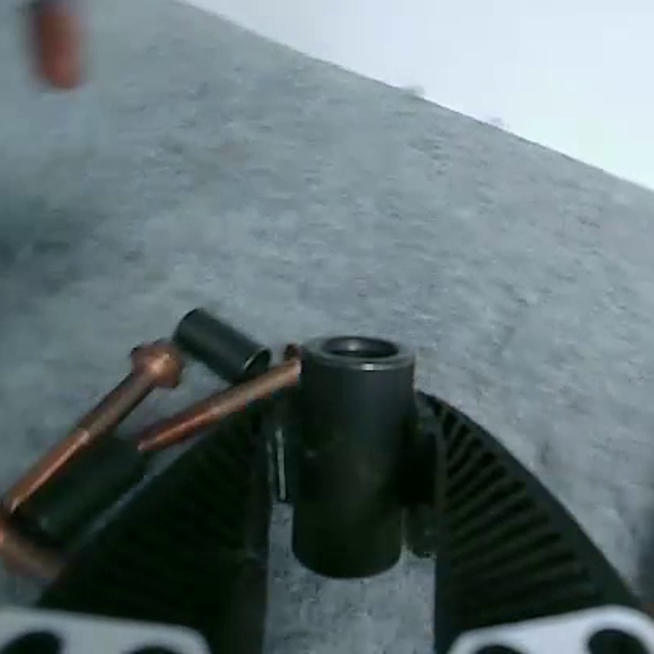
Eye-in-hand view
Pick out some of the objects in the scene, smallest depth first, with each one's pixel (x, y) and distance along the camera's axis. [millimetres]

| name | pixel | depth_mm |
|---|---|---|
| copper bolt | [222, 404] | 250 |
| copper bolt | [157, 364] | 253 |

